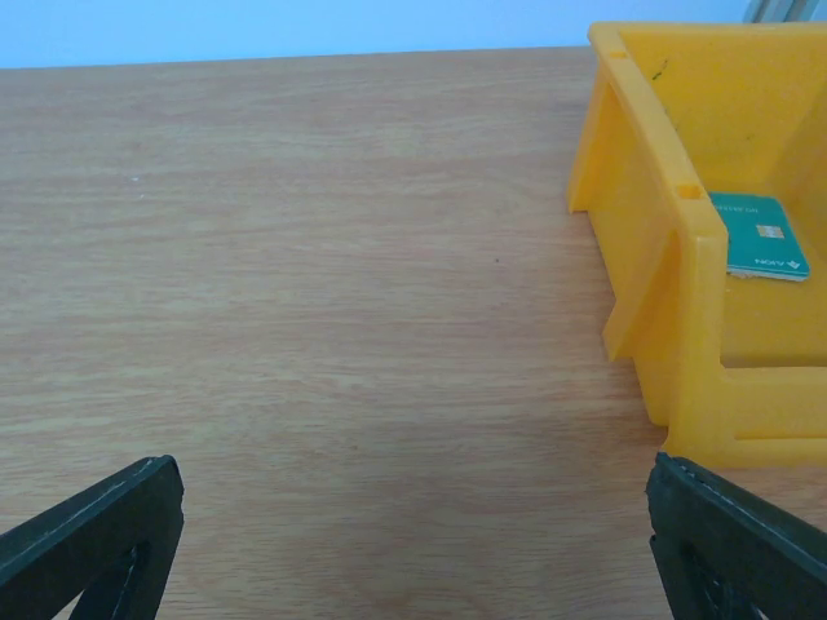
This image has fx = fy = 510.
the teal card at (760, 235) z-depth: 0.24 metres.
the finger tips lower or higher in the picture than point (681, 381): Lower.
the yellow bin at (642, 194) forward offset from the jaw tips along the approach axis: 0.11 metres.
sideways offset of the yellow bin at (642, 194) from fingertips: Right: 0.08 metres.
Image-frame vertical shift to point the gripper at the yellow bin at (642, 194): Up.
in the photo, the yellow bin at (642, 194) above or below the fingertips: Above.
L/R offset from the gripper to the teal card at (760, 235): Right: 0.16 metres.
